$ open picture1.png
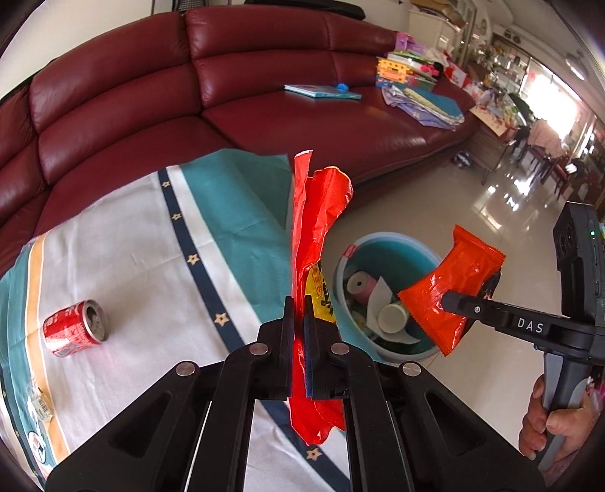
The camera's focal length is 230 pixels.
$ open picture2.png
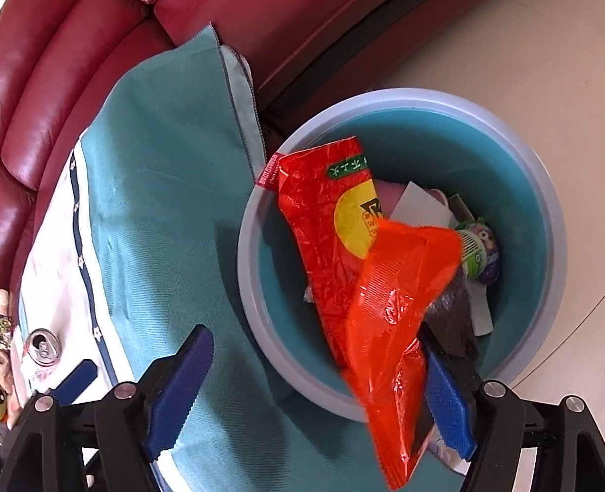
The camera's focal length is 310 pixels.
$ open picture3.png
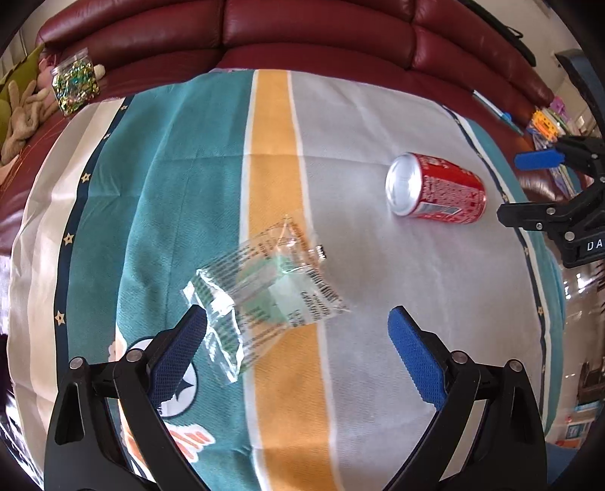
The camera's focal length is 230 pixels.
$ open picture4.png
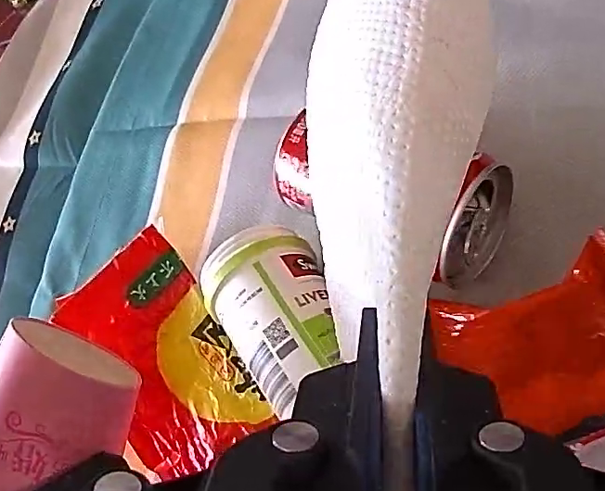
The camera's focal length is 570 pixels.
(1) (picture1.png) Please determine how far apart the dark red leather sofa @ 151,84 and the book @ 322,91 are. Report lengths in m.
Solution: Roughly 0.682 meters
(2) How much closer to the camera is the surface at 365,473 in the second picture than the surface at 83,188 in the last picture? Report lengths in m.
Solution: 0.206 meters
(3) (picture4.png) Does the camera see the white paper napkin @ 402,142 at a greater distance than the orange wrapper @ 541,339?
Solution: Nope
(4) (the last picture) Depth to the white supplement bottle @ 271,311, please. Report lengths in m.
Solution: Roughly 0.226 meters
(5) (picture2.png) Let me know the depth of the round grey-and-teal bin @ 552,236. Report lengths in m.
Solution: Roughly 0.140 meters
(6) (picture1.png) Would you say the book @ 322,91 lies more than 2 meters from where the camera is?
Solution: Nope
